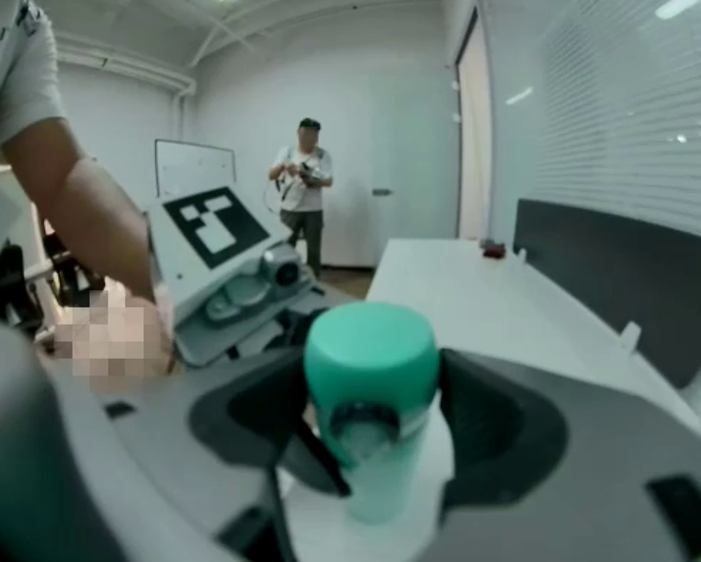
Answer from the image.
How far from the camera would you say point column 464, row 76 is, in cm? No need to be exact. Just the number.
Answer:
131
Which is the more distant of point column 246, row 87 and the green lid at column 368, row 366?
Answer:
point column 246, row 87
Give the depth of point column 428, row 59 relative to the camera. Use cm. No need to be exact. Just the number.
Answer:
147
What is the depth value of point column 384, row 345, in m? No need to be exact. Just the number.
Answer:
0.08
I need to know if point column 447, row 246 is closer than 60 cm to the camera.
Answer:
no
